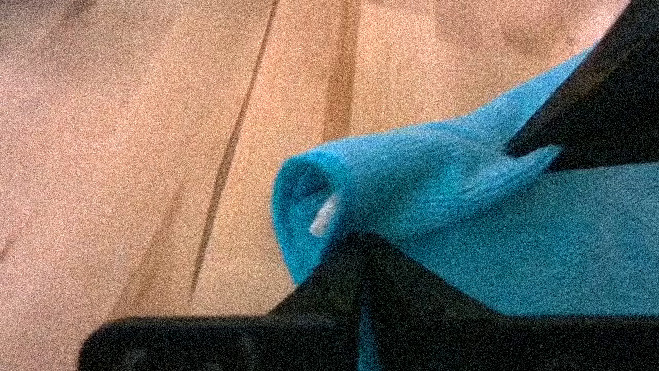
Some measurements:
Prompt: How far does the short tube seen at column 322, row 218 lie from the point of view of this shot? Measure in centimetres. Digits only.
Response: 10

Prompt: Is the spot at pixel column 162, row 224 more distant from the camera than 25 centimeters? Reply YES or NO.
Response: NO.

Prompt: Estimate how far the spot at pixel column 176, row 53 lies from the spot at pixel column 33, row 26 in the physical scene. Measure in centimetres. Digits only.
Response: 6

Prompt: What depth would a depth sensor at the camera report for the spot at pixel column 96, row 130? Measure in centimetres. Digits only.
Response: 12

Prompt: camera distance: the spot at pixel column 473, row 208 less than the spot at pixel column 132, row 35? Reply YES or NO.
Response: YES.

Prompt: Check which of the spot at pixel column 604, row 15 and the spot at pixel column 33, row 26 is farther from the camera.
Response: spot at pixel column 604, row 15

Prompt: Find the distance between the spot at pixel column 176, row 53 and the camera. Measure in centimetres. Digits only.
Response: 14

